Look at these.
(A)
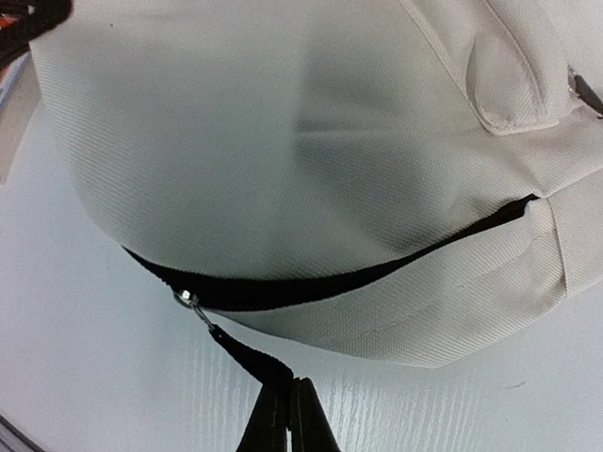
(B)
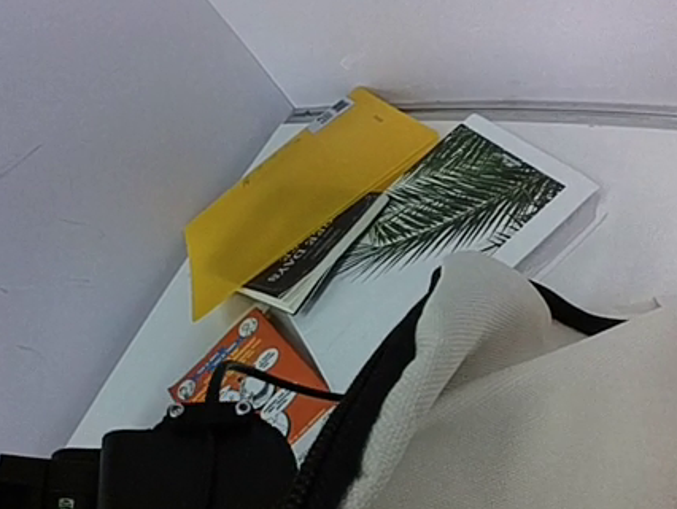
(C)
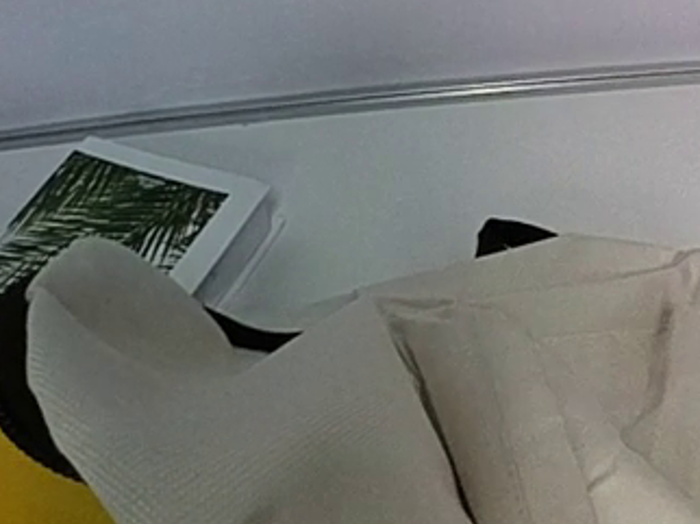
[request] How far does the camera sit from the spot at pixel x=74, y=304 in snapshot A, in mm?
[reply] 166 millimeters
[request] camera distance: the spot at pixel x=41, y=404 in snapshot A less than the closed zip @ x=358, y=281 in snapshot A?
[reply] no
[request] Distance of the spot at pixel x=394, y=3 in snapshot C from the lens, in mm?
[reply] 558 millimeters
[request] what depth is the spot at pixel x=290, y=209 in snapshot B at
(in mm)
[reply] 608 millimeters
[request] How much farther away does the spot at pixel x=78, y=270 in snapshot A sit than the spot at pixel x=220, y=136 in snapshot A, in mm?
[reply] 42 millimeters
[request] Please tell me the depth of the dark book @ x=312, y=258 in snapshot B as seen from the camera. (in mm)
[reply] 514 millimeters
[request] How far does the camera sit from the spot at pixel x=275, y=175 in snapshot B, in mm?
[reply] 697 millimeters
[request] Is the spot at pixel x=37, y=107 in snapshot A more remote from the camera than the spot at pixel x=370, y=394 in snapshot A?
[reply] yes
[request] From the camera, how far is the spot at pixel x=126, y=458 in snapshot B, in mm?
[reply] 163 millimeters
